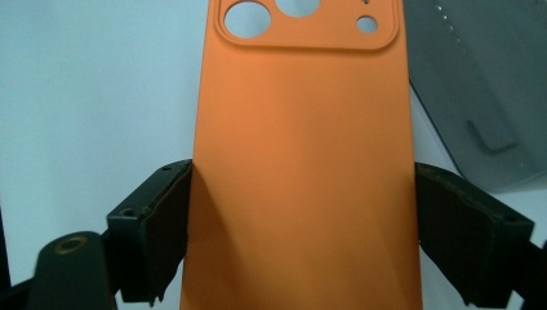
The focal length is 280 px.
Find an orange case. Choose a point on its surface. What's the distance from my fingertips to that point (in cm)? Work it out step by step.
Where the fingertips would meet: at (295, 171), depth ~ 11.2 cm
Orange case: at (302, 230), depth ~ 7.5 cm
Forward = object depth - fingertip depth = 7.5 - 11.2 = -3.7 cm
Right of the fingertips ~ -0.1 cm
Down from the fingertips ~ 1.4 cm
Distance = sqrt(forward**2 + right**2 + down**2) = sqrt((-3.7)**2 + (-0.1)**2 + 1.4**2) = 4.0 cm
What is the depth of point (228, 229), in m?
0.076
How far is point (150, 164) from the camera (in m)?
0.152
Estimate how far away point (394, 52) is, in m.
0.086
